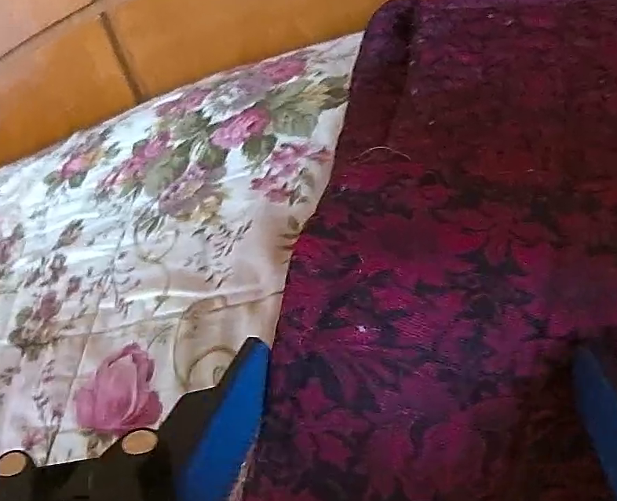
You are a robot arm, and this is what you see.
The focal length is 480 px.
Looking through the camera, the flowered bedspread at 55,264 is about 37.1 cm away.
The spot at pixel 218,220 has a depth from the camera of 33.3 cm.
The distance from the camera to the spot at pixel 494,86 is 26.0 cm.
